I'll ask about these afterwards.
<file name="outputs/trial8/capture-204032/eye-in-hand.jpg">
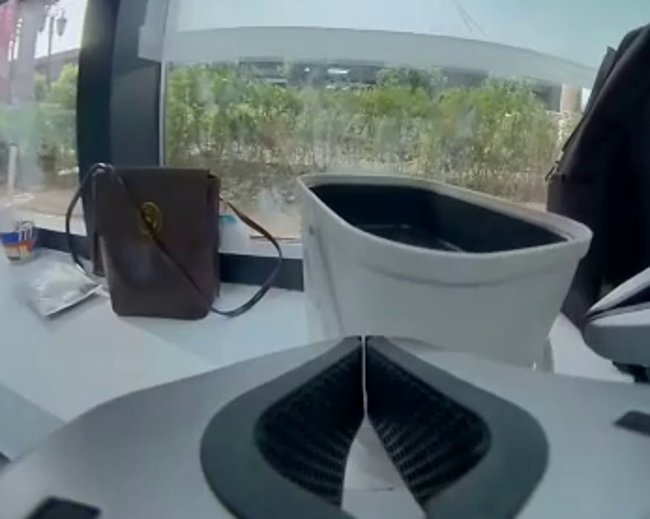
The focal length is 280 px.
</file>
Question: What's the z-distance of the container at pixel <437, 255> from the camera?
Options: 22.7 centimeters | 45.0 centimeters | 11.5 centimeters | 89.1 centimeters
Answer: 11.5 centimeters

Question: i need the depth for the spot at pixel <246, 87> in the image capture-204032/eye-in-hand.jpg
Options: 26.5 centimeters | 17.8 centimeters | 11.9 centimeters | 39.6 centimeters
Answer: 39.6 centimeters

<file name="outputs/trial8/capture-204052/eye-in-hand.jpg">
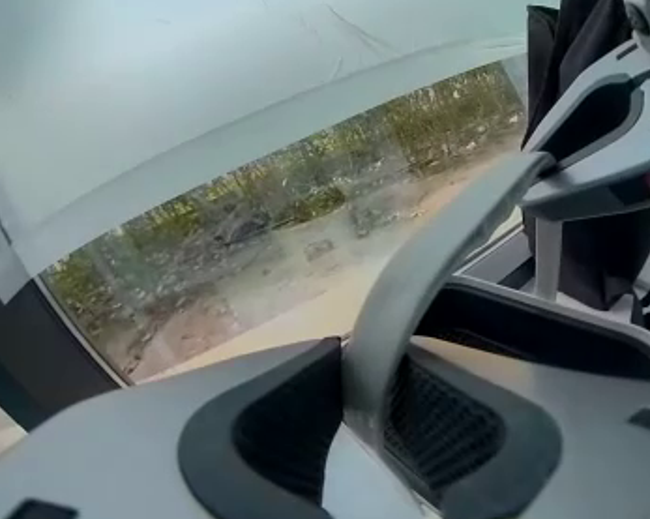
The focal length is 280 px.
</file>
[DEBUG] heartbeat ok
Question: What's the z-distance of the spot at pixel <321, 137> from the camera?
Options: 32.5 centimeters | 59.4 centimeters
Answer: 32.5 centimeters

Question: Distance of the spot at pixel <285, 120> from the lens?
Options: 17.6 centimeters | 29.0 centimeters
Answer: 29.0 centimeters

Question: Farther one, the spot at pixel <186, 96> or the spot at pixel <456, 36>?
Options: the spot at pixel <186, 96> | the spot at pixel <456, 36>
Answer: the spot at pixel <456, 36>

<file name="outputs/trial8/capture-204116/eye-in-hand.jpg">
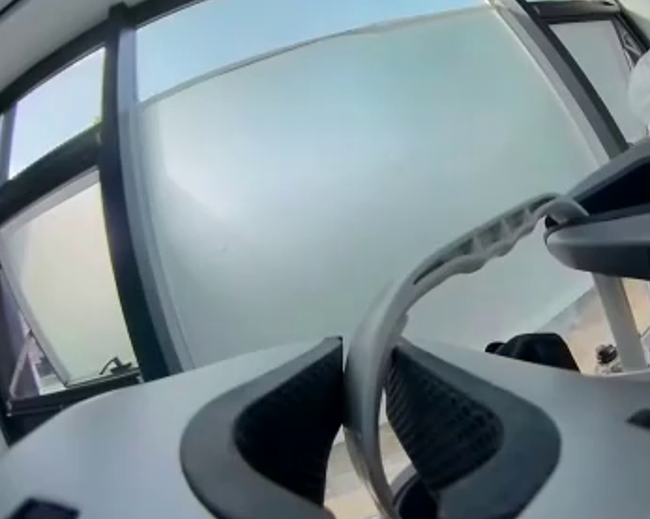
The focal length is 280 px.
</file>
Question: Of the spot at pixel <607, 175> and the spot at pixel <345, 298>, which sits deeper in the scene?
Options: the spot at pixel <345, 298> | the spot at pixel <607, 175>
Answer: the spot at pixel <345, 298>

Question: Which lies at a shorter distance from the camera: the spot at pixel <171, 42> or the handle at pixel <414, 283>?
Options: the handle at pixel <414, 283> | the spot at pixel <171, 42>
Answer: the handle at pixel <414, 283>

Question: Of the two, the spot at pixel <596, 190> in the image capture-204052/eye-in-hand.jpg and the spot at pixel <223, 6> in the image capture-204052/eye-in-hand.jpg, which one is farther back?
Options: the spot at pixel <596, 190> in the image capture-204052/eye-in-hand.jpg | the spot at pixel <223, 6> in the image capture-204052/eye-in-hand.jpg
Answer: the spot at pixel <223, 6> in the image capture-204052/eye-in-hand.jpg

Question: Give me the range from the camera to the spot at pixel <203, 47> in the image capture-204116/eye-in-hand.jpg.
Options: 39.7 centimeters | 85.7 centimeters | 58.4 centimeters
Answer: 85.7 centimeters

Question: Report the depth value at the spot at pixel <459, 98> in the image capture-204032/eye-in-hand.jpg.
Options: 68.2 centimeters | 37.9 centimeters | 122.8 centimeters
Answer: 37.9 centimeters

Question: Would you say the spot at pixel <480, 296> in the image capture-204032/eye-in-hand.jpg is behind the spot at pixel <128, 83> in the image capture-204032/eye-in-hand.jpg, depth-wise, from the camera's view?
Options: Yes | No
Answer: No

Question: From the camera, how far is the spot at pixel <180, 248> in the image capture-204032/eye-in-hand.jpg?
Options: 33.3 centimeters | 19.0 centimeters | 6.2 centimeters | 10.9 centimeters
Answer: 33.3 centimeters

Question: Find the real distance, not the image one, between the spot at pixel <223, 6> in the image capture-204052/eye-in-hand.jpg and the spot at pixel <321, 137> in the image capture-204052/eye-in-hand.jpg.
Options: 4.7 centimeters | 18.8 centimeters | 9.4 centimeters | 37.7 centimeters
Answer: 18.8 centimeters

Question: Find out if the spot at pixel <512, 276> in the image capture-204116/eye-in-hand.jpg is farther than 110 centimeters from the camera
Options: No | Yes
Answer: No

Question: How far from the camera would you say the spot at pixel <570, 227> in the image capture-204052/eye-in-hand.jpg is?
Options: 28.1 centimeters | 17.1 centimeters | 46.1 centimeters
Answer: 28.1 centimeters

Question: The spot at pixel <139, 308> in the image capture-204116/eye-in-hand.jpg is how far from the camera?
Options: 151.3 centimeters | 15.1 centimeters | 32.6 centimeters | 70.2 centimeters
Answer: 70.2 centimeters

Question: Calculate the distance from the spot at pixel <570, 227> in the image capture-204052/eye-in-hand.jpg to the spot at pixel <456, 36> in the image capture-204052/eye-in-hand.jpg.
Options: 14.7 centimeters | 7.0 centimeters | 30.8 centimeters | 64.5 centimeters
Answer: 30.8 centimeters

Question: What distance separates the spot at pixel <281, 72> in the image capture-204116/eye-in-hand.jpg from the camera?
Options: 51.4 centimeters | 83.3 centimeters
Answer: 83.3 centimeters

